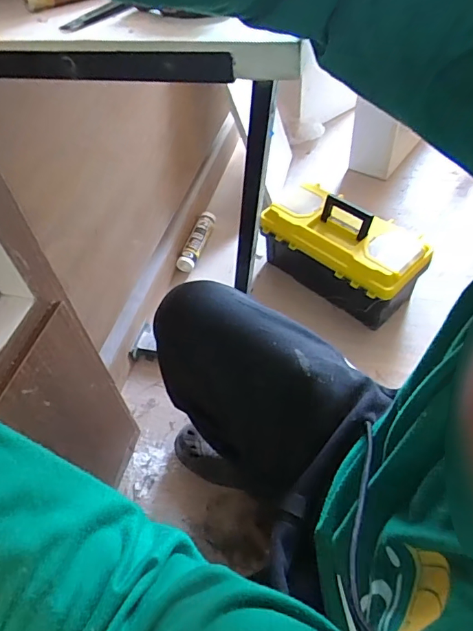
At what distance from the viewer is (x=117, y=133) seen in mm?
818

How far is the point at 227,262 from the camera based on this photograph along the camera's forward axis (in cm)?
127.8

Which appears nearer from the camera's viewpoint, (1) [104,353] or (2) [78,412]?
(2) [78,412]

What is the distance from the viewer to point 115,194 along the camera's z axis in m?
0.895

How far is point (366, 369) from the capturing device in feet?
3.433

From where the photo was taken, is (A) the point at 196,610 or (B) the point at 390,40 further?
(B) the point at 390,40

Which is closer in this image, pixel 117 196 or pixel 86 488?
pixel 86 488

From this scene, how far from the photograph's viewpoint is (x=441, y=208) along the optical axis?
1313 millimetres

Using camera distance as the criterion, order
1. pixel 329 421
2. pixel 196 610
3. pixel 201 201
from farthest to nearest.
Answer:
pixel 201 201, pixel 329 421, pixel 196 610

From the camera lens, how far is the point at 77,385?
0.677m

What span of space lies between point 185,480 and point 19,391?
0.469 m

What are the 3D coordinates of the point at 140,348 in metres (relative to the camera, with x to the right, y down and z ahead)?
(-0.230, 0.080, 1.082)

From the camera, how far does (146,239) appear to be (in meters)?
1.072

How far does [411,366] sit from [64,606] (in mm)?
937

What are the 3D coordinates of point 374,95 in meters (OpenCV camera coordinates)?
(0.094, -0.150, 0.306)

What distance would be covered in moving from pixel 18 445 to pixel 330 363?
1.290 ft

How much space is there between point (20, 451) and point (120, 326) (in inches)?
32.92

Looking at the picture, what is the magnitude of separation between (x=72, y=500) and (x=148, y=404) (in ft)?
2.562

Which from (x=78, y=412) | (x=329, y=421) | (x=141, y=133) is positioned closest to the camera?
(x=329, y=421)

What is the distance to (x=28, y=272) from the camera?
1.840ft

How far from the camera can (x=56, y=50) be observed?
1.306ft

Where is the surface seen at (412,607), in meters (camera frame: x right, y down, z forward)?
(0.092, 0.152, 0.235)

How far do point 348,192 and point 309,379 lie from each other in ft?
3.558
